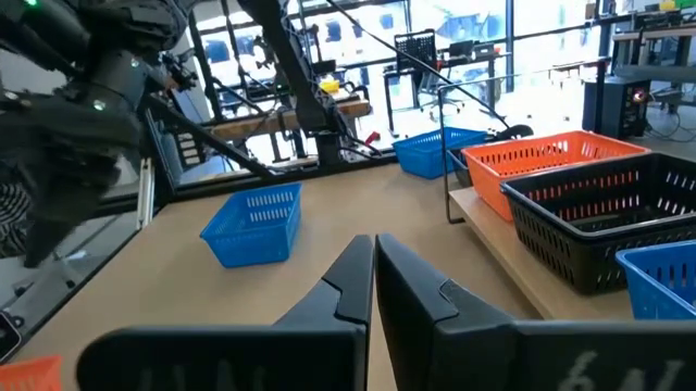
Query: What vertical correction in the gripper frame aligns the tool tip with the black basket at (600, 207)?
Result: In the gripper's frame, the vertical correction needed to align with the black basket at (600, 207) is 0.082 m down.
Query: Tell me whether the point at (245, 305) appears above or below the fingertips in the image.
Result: In the image, the point at (245, 305) is below the fingertips.
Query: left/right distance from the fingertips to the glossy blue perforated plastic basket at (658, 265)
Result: For the glossy blue perforated plastic basket at (658, 265): 0.189 m right.
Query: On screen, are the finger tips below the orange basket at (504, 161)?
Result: Yes.
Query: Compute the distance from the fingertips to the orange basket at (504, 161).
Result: The fingertips are 0.440 m from the orange basket at (504, 161).
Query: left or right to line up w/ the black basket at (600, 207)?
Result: Pretty sure it's right.
